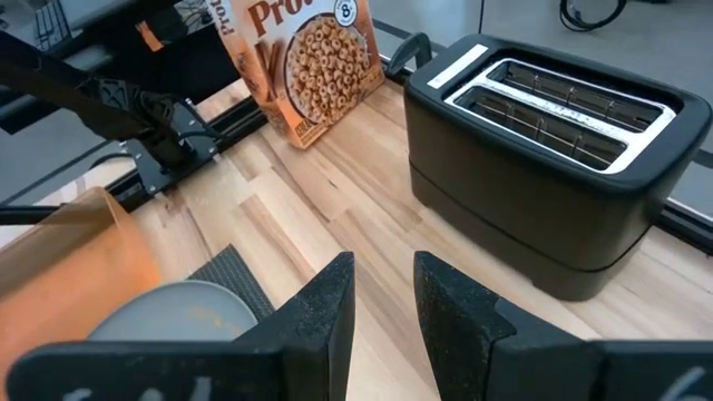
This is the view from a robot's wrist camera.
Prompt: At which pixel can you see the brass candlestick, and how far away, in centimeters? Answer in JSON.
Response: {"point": null, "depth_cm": null}

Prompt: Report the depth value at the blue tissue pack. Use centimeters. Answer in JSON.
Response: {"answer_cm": null}

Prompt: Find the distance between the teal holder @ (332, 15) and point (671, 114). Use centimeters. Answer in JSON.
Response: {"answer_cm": null}

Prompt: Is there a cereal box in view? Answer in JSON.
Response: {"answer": true}

